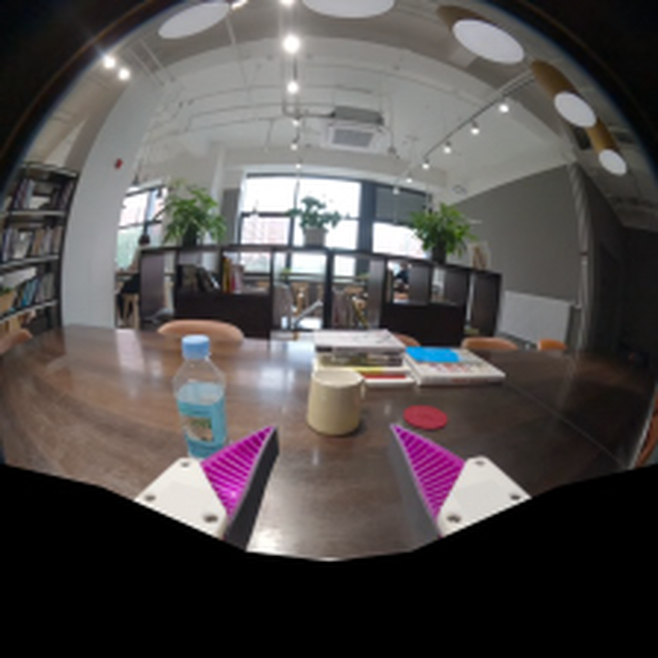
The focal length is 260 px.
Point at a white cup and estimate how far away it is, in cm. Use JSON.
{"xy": [333, 395], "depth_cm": 37.6}
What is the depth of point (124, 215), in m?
4.63
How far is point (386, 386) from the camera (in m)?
0.58
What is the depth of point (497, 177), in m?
3.53
